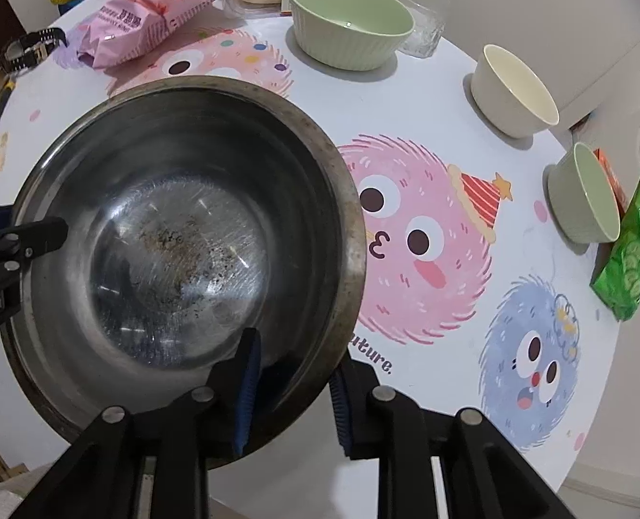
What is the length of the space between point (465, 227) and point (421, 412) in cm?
19.0

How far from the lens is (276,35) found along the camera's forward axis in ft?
0.771

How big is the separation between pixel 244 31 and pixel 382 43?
5.70 inches

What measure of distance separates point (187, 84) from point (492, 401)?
0.303 metres

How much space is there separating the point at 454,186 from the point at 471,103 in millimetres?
130

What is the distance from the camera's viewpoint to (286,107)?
4.61 inches

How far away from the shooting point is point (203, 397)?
0.070m

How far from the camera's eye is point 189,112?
126 mm

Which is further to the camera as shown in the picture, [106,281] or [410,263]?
[410,263]

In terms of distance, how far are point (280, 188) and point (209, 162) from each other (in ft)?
0.152

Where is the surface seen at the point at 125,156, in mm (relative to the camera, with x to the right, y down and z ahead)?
(-109, -60, 135)

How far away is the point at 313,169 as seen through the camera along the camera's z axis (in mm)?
117

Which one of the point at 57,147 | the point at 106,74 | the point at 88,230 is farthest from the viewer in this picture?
the point at 106,74

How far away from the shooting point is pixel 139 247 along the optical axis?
0.151 metres

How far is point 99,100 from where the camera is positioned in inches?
7.32

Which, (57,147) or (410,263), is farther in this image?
(410,263)

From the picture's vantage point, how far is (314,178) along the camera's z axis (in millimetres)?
118

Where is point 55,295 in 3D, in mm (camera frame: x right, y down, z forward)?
(-154, 21, 121)

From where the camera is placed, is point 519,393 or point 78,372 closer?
point 78,372

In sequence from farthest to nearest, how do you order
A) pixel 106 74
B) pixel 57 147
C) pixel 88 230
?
pixel 106 74 > pixel 88 230 > pixel 57 147

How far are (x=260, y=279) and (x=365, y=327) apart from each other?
3.10 inches

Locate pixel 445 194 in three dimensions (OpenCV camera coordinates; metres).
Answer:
(0.104, -0.053, 0.224)

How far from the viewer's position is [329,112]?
0.220 meters
